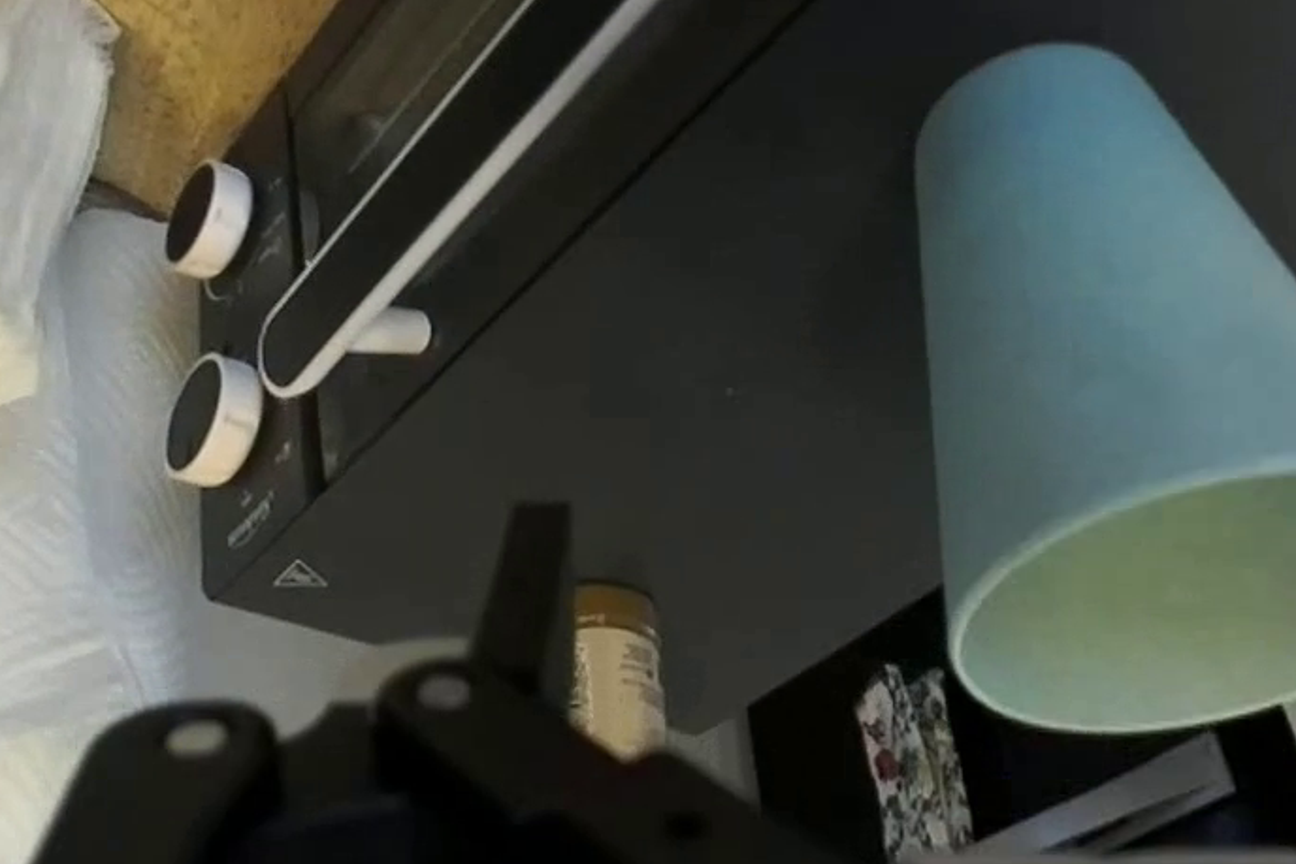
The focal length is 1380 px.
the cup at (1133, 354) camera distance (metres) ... 0.232
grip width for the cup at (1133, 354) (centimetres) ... 8.0
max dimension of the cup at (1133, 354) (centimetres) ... 12.8
